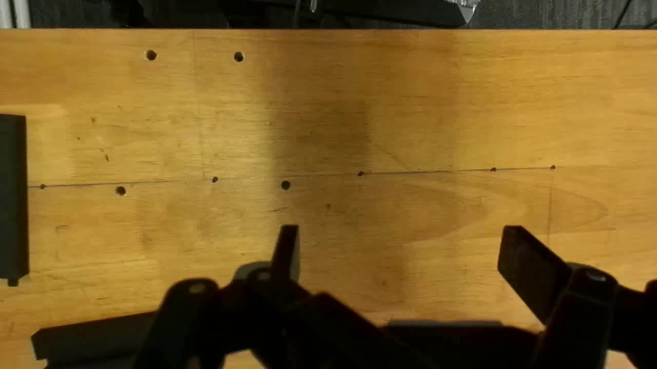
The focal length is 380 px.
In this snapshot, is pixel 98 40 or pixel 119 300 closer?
pixel 98 40

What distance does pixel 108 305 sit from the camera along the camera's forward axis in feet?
1.246

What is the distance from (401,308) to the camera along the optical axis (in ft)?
1.361

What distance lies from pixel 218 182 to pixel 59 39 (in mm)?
191

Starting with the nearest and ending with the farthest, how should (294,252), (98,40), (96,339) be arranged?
(294,252)
(98,40)
(96,339)

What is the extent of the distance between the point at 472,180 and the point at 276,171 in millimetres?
209

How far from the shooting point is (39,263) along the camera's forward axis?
36.7 centimetres

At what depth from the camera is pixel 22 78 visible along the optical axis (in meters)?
0.344

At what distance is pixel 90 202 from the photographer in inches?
14.34

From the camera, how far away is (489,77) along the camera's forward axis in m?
0.390

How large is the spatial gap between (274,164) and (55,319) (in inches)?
10.54

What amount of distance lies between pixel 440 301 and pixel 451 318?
25mm

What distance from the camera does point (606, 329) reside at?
85 mm

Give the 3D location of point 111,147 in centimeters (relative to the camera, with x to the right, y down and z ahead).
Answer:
(-20.9, -3.7, 36.0)

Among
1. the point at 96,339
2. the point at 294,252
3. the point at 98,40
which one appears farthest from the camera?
the point at 96,339

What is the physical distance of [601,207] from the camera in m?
0.421

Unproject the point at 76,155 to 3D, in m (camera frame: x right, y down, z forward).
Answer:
(-0.240, -0.030, 0.357)

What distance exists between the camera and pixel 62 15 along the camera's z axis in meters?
1.027

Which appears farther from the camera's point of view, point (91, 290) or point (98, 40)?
point (91, 290)

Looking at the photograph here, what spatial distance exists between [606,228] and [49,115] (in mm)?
587

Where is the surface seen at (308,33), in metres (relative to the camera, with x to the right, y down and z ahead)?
(-0.021, -0.150, 0.367)

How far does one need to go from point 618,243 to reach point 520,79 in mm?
219

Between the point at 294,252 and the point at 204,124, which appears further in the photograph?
the point at 204,124
